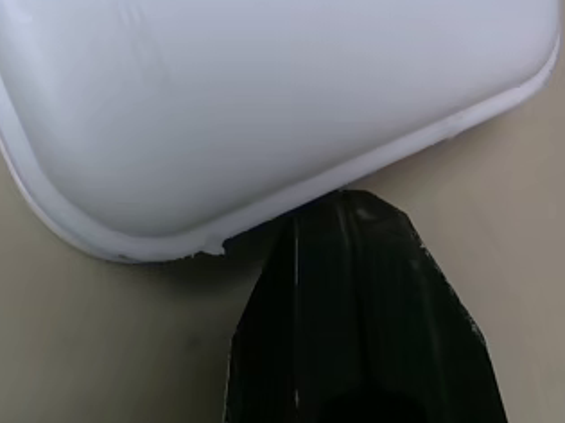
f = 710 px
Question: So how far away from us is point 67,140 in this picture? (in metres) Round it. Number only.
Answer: 0.09

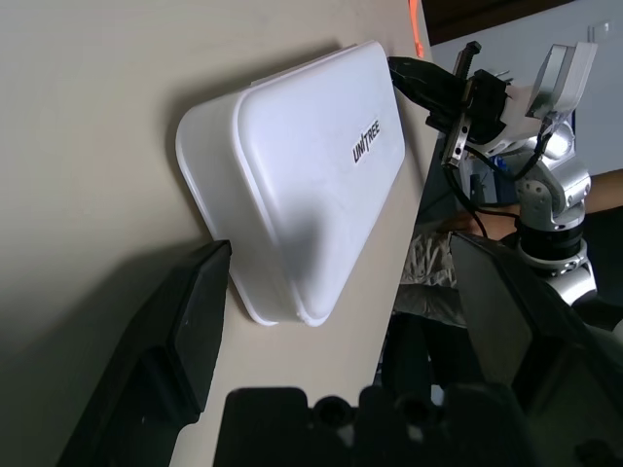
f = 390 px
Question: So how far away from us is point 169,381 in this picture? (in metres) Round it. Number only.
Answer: 0.08

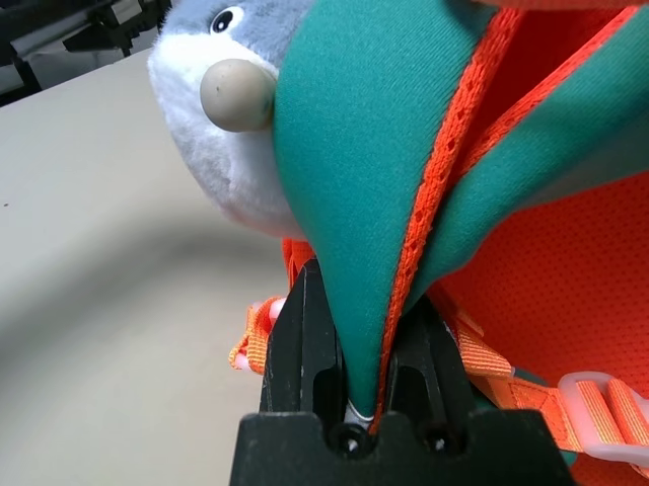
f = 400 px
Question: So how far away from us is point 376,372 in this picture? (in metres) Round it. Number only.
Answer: 0.08

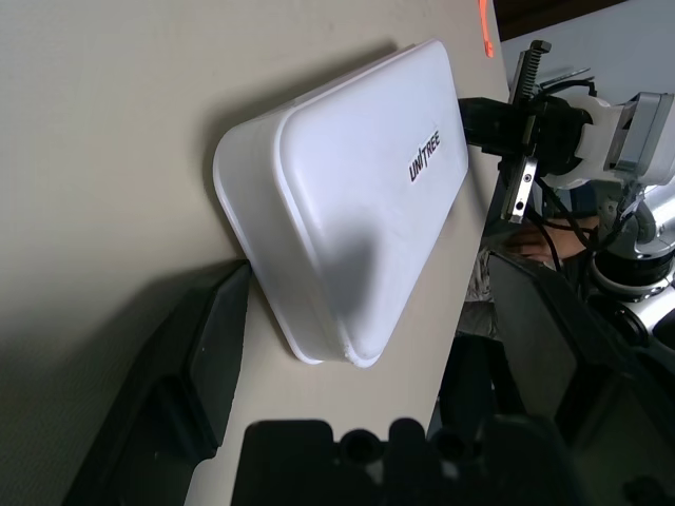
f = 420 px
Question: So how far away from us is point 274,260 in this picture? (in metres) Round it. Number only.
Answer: 0.12

